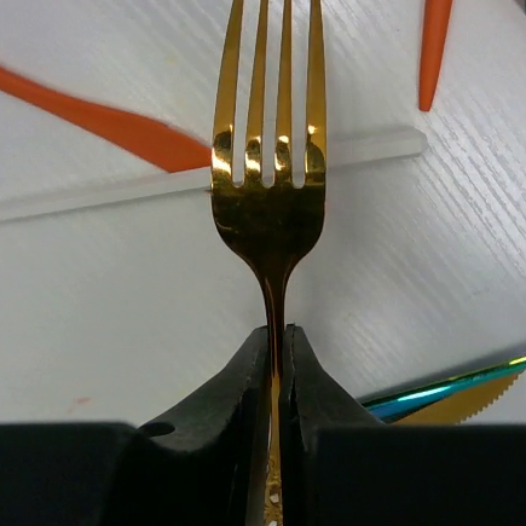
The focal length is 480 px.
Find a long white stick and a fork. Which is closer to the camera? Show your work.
Long white stick: at (405, 143), depth ≈ 14.3 cm
Fork: at (271, 225), depth ≈ 11.4 cm
Depths: 11.4 < 14.3
Closer to the camera: fork
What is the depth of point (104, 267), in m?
0.172
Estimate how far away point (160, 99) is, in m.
0.147
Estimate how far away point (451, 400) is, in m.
0.172
